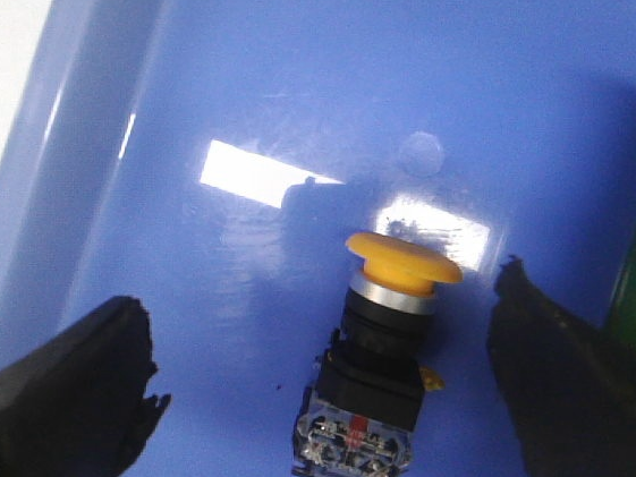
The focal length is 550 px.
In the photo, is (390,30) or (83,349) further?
(390,30)

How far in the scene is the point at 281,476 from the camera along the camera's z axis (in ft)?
0.692

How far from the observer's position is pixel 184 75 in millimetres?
205

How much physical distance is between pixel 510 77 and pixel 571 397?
14.3 centimetres

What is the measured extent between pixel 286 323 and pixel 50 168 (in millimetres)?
97

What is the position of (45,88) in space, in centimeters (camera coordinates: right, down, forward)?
(-8.7, -4.8, 17.6)

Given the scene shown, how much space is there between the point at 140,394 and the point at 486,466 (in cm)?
14.5

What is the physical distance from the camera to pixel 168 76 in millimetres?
205

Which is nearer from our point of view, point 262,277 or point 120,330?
point 120,330

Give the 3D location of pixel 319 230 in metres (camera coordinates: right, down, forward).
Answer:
(0.000, -0.003, 0.206)

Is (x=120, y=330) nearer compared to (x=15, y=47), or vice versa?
(x=120, y=330)

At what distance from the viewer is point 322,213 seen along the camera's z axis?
0.206 meters

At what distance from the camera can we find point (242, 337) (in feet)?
0.686

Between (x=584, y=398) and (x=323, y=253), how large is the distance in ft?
0.427

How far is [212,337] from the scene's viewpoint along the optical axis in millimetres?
210

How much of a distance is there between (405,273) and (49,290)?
0.406 ft

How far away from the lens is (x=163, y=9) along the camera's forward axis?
0.200 m

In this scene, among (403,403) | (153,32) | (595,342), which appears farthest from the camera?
(153,32)

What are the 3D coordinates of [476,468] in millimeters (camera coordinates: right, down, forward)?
(57, 82, 206)

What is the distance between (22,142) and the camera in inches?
7.02

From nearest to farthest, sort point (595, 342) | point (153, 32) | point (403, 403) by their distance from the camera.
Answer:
point (595, 342)
point (403, 403)
point (153, 32)

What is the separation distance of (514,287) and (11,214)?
0.156 meters

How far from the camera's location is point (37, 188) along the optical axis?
181 millimetres
